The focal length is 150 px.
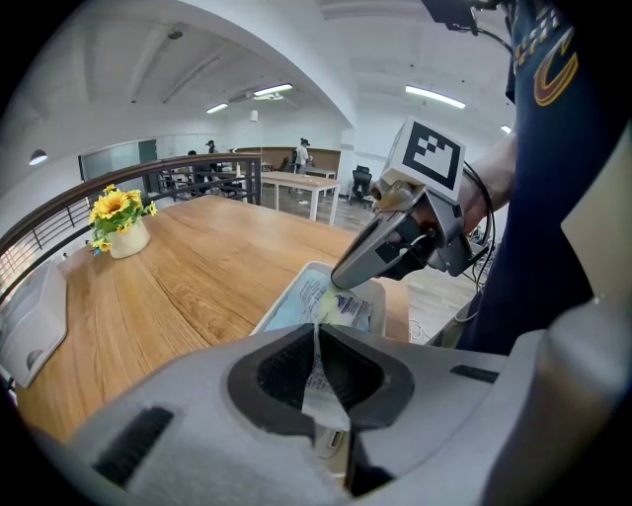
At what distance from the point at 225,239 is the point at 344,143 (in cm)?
474.8

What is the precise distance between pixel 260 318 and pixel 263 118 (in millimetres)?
6476

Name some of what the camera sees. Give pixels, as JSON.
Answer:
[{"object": "packet", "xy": [338, 304]}]

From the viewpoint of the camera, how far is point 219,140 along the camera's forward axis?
14.769 ft

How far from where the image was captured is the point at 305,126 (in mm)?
3892

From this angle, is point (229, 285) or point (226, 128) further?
point (226, 128)

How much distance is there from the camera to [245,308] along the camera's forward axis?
0.21 m

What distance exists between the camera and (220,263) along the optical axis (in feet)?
0.93

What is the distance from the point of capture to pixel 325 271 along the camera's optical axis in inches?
9.12

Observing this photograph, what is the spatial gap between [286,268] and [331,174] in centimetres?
470.8

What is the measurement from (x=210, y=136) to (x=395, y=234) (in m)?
7.08

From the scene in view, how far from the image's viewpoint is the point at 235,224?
43.8cm

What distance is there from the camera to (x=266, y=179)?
63.96 inches

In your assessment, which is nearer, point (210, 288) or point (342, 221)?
point (210, 288)

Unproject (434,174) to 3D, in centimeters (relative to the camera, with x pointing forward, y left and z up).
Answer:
(9.4, -9.8, 6.3)

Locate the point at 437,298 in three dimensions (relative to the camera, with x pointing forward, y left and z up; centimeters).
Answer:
(135.3, -138.4, -53.0)

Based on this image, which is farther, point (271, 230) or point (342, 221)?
point (342, 221)

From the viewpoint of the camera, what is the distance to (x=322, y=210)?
3172 millimetres
